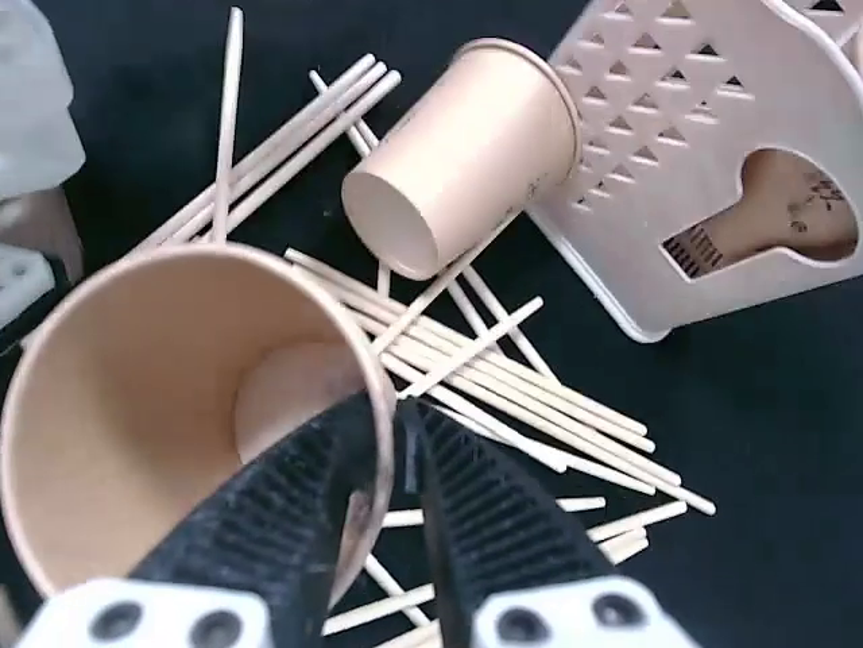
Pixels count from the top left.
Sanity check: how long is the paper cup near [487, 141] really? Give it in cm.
Around 10.1 cm.
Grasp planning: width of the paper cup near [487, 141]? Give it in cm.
Around 5.9 cm.
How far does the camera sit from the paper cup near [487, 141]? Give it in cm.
Around 23.4 cm.
